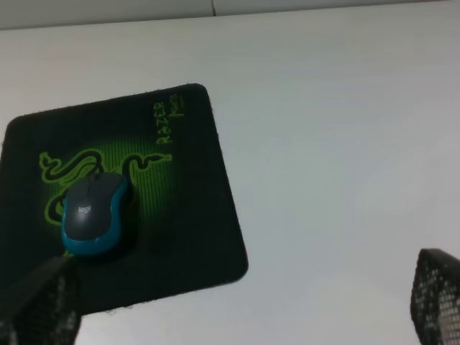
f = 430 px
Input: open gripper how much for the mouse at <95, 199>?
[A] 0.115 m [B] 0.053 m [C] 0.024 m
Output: [B]
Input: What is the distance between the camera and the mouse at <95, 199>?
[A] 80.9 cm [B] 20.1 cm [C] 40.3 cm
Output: [C]
